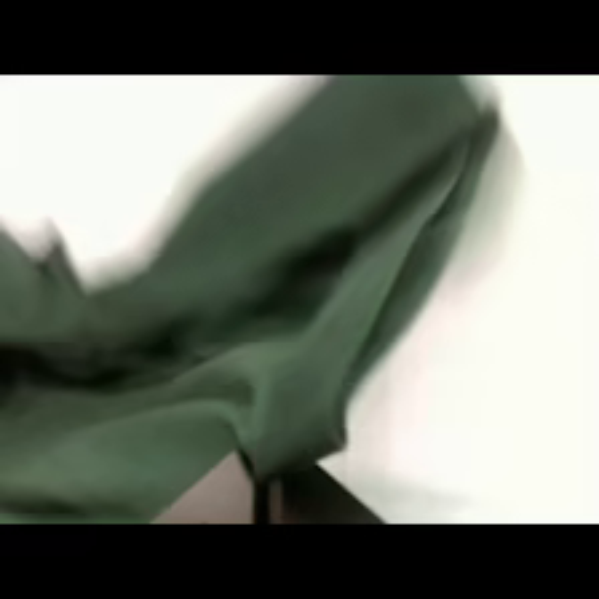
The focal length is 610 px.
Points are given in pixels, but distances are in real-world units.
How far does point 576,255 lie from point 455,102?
0.10m

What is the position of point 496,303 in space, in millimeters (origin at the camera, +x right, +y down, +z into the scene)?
(129, -16, 335)

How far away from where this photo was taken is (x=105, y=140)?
1.619 ft

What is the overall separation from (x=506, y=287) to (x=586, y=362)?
5.5 centimetres

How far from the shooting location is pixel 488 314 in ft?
1.11

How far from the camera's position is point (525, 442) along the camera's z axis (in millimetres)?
338

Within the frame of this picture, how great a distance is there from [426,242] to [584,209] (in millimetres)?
80

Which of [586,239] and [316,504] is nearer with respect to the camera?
[316,504]

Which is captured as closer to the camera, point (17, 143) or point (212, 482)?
point (212, 482)

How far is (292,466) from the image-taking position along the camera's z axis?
16.7 centimetres

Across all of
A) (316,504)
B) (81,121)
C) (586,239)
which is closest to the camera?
(316,504)

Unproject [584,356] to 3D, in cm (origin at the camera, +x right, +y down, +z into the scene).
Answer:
(16.5, 1.2, 31.4)

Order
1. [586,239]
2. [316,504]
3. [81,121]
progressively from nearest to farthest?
[316,504] → [586,239] → [81,121]

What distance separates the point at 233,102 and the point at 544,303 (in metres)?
0.24

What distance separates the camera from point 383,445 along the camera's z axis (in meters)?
0.39

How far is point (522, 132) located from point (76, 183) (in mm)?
349

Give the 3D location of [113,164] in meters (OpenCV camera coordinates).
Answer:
(-0.117, -0.135, 0.489)

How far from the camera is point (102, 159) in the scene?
0.50 metres

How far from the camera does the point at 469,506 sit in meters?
0.36

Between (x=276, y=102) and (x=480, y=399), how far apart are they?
0.727 feet

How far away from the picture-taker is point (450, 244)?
0.35m

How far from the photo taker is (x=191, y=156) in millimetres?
443

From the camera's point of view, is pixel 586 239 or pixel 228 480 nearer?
pixel 228 480
